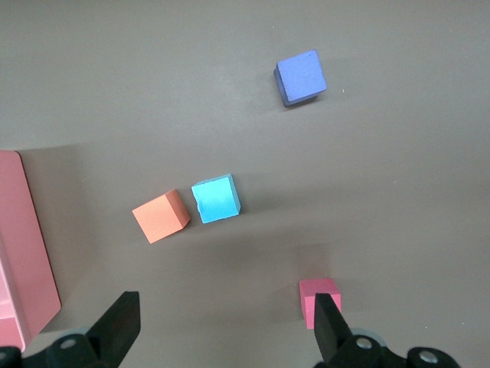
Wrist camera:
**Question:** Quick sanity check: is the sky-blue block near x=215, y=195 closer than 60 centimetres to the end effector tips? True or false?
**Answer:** True

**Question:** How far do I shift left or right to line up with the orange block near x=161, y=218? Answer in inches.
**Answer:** 4.9 inches to the left

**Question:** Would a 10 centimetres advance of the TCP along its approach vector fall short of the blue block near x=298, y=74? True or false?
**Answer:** True

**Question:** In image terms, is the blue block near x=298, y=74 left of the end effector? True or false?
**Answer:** False

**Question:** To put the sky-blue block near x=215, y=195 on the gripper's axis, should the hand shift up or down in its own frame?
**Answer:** Up

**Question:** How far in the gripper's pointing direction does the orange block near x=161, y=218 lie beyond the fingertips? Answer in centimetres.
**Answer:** 29.4 centimetres

